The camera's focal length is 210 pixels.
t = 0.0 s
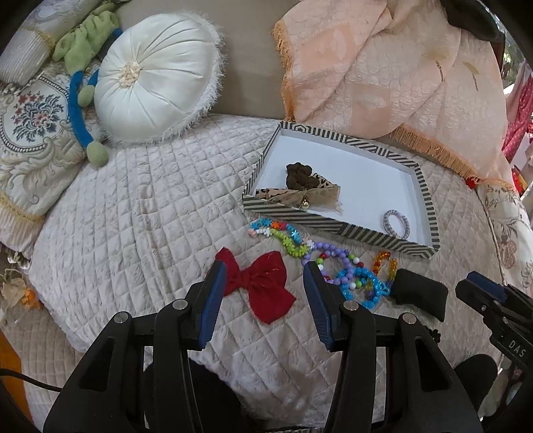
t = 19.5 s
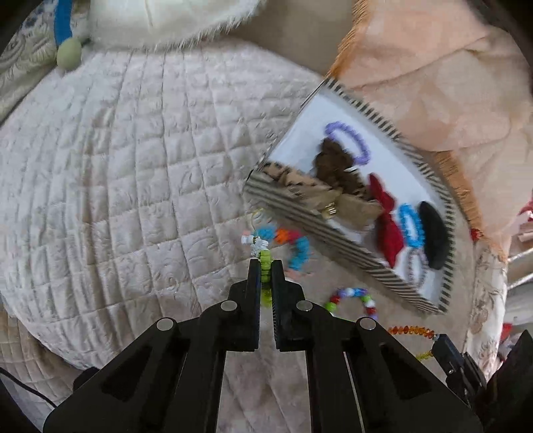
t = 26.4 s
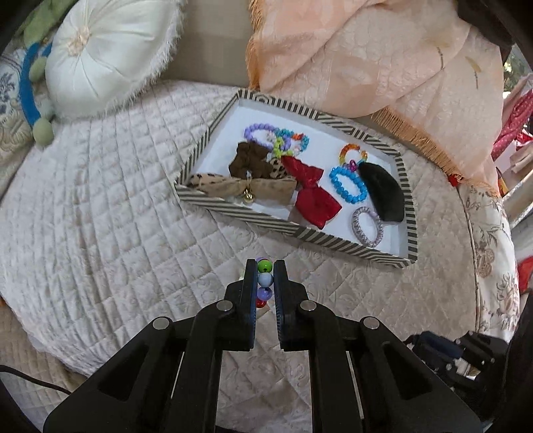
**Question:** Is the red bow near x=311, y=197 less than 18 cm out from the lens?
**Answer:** No

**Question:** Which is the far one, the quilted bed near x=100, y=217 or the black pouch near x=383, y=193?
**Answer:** black pouch

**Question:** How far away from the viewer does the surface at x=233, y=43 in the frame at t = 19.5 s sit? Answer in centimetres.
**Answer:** 28.1

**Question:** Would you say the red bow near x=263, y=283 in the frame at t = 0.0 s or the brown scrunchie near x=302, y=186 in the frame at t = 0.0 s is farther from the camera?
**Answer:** brown scrunchie

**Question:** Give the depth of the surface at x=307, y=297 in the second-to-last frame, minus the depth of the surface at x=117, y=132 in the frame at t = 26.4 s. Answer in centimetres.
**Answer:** -10.2

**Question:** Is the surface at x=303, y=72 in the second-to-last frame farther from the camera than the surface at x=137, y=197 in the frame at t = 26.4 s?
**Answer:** Yes

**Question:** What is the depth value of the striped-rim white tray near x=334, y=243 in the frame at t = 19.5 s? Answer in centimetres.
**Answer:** 18.0

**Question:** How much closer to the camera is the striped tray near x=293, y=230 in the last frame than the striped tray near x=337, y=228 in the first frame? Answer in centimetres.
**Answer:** 5.2

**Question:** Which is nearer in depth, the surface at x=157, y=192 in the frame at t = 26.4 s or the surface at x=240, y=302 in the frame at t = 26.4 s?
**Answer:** surface at x=240, y=302 in the frame at t = 26.4 s

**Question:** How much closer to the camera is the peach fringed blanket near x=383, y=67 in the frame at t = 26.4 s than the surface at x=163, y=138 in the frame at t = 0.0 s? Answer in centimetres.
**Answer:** 14.3

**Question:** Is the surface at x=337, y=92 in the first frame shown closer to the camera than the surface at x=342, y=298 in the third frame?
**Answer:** No

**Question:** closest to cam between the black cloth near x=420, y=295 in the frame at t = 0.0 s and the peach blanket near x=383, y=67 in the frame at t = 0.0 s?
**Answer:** black cloth

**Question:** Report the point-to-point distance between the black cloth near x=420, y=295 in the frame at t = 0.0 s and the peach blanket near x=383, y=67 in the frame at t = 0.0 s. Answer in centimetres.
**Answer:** 47.2

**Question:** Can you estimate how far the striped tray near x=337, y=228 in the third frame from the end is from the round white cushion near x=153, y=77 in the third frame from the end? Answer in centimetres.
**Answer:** 47.8

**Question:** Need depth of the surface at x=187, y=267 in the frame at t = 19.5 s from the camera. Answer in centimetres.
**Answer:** 15.0

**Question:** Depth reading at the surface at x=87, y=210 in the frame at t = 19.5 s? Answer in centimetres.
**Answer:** 13.2

